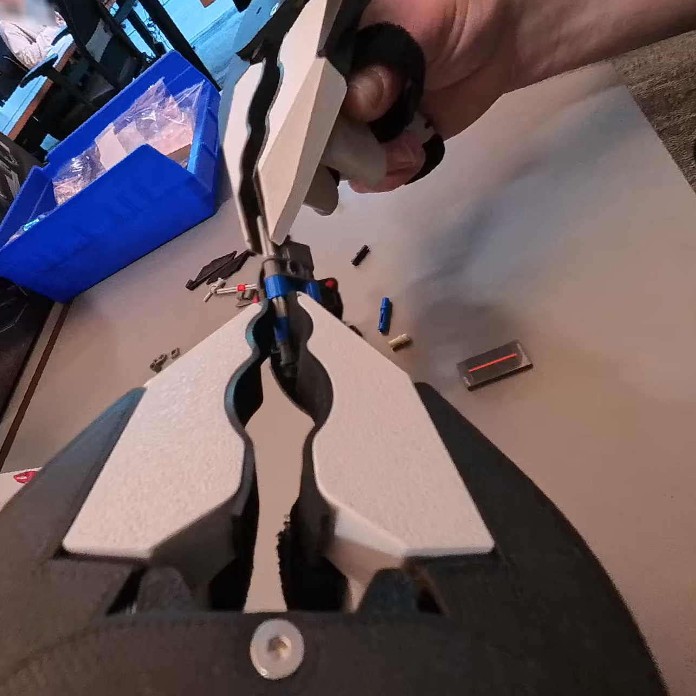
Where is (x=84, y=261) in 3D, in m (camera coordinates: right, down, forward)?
(-0.314, -0.103, 0.470)

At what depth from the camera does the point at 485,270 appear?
0.27m

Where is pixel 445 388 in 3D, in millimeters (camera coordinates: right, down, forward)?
(48, 21, 246)

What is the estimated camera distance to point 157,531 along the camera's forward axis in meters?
0.06

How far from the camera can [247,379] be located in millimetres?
97

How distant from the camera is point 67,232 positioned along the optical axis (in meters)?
0.43

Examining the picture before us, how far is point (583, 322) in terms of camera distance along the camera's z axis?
0.23m

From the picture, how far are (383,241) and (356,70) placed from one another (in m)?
0.15

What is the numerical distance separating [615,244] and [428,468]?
0.717ft

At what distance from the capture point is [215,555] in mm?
68

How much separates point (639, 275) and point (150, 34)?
4.14 m

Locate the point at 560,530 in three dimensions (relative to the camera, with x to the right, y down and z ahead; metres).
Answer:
(0.031, 0.027, 0.072)

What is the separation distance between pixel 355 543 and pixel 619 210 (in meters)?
0.25

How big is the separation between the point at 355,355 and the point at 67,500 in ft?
0.21

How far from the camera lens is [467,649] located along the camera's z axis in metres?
0.05

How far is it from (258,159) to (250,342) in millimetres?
84

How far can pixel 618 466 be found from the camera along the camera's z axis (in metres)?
0.20

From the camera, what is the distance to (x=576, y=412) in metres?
0.21
